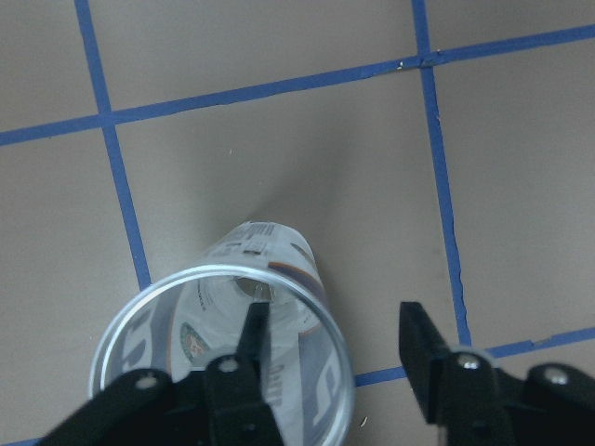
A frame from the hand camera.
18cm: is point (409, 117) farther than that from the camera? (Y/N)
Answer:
Y
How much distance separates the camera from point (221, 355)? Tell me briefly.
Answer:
Somewhere near 12.1cm.
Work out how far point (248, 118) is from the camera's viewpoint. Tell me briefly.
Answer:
I'd estimate 32.2cm.
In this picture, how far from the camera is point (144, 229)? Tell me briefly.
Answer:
Its depth is about 32.8cm.
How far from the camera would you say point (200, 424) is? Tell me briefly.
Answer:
Maybe 8.4cm.
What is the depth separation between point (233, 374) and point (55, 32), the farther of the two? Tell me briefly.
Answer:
About 20.3cm further away.
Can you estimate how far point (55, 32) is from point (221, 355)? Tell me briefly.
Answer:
Best guess: 30.0cm.
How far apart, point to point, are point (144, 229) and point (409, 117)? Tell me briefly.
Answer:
Approximately 21.7cm.
